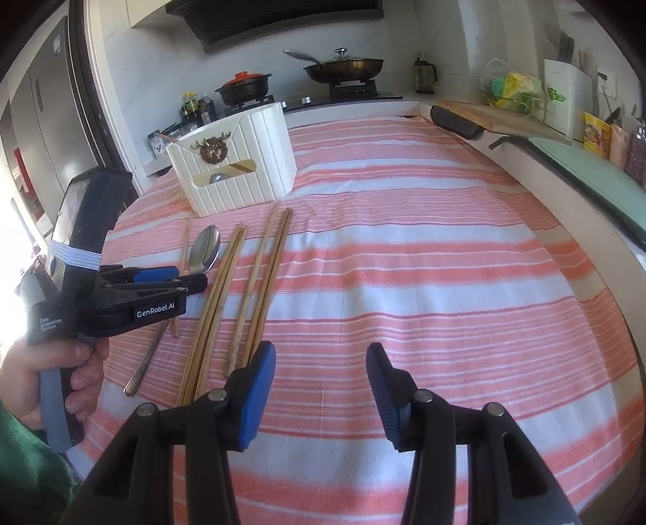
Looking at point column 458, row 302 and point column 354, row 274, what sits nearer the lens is point column 458, row 302.
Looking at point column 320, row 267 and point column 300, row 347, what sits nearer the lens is point column 300, row 347.
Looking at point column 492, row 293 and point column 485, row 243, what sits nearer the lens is point column 492, row 293.
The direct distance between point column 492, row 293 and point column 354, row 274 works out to 11.5 cm.
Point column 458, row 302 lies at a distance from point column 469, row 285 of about 2.1 cm.
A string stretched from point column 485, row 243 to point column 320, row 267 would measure 15.9 cm.
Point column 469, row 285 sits 17.2 cm from the camera.
